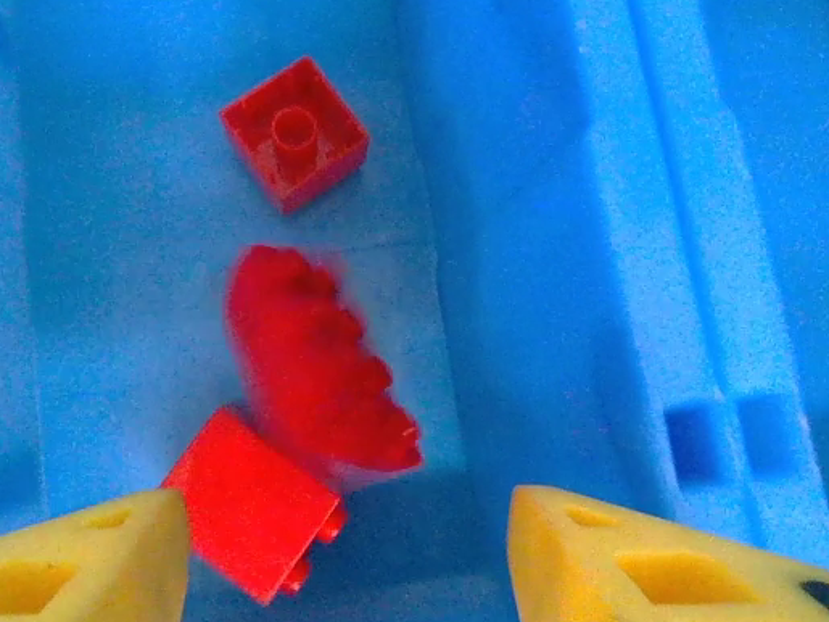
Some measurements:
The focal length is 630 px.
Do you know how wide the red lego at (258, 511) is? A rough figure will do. about 4 cm
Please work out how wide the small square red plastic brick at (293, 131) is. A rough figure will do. about 3 cm
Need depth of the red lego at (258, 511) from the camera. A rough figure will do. about 15 cm
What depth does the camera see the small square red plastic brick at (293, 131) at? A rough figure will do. about 18 cm
